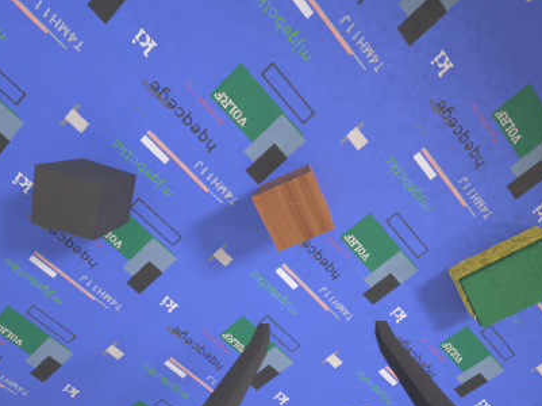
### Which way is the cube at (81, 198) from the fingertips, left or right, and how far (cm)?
left by 17.3 centimetres

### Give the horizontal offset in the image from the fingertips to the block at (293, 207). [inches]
left by 0.8 inches

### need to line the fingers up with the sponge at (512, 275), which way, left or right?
right

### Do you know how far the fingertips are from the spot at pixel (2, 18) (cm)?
32.2 centimetres

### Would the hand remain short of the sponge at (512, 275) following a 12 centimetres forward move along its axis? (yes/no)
no

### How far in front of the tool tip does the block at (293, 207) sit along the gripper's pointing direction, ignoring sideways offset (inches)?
2.0 inches

